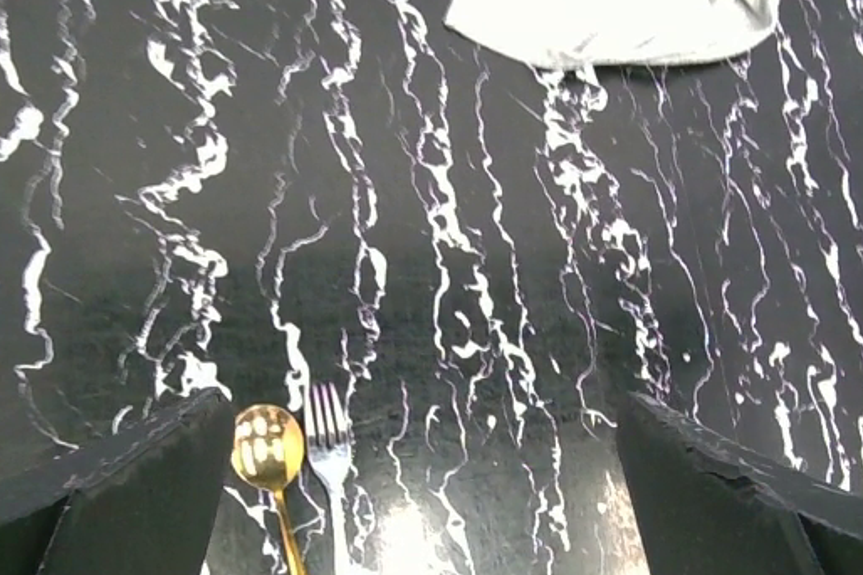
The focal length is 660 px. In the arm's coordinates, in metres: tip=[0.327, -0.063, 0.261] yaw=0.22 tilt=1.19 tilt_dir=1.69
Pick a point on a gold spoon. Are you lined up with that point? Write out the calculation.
Gold spoon: pixel (269, 439)
Going straight down, the gripper lands at: (325, 478)
Gap right in the image ≈ -0.033 m
Gap up in the image ≈ 0.019 m
Image right, in the arm's axes = (cos(yaw), sin(yaw)) = (cos(0.22), sin(0.22)) = (0.976, 0.218)
Image up, in the arm's axes = (-sin(yaw), cos(yaw)) = (-0.218, 0.976)
Move = gap right · image right + gap up · image up = -0.033 · (0.976, 0.218) + 0.019 · (-0.218, 0.976) = (-0.036, 0.011) m
Goal = tip + move = (0.327, -0.063) + (-0.036, 0.011) = (0.291, -0.052) m
Length of the move = √((-0.036)² + 0.011²) = 0.038 m
Lined up (within 0.02 m)? 0.038 ≥ 0.02, so no
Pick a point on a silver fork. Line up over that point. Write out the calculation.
Silver fork: pixel (328, 431)
Going straight down, the gripper lands at: (325, 478)
Gap right in the image ≈ 0.000 m
Gap up in the image ≈ 0.027 m
Image right, in the arm's axes = (cos(yaw), sin(yaw)) = (cos(0.22), sin(0.22)) = (0.976, 0.218)
Image up, in the arm's axes = (-sin(yaw), cos(yaw)) = (-0.218, 0.976)
Move = gap right · image right + gap up · image up = 0.000 · (0.976, 0.218) + 0.027 · (-0.218, 0.976) = (-0.006, 0.026) m
Goal = tip + move = (0.327, -0.063) + (-0.006, 0.026) = (0.321, -0.037) m
Length of the move = √((-0.006)² + 0.026²) = 0.027 m
Lined up before moving (within 0.02 m)? 0.027 ≥ 0.02, so no
